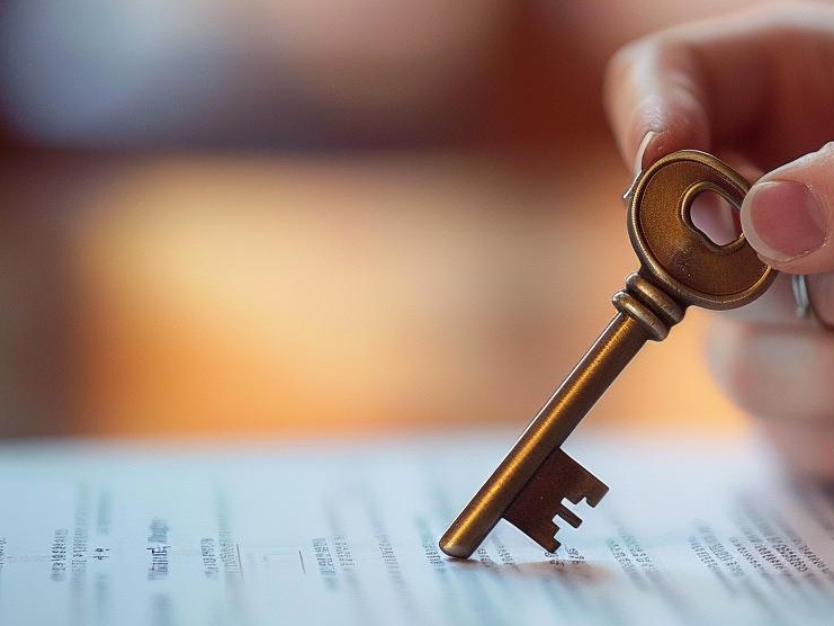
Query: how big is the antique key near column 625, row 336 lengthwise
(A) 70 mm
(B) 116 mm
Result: (A)
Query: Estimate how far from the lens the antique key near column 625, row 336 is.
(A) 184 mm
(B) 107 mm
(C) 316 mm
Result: (C)
